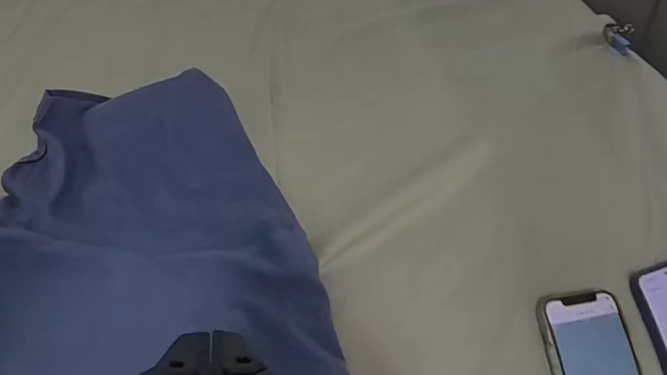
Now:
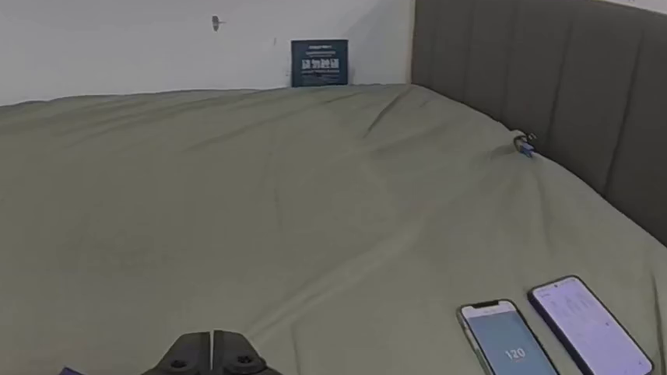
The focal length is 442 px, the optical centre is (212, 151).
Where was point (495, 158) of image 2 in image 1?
[580, 50]
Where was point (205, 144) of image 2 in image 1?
out of view
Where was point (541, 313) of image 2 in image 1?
[646, 322]
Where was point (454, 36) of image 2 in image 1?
out of view
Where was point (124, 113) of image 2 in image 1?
out of view
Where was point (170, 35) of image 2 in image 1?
out of view
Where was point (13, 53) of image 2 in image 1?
out of view
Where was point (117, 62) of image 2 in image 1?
out of view
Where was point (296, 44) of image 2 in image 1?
out of view
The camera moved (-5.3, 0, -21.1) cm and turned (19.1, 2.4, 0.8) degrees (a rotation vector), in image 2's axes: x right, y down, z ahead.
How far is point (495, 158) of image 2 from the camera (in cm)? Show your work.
In image 1: (580, 50)
Lens distortion: too large to triangulate
Depth by eye ≈ 64.7 cm
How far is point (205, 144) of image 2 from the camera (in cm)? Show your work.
In image 1: out of view, so can't triangulate
Depth by eye ≈ 82.6 cm
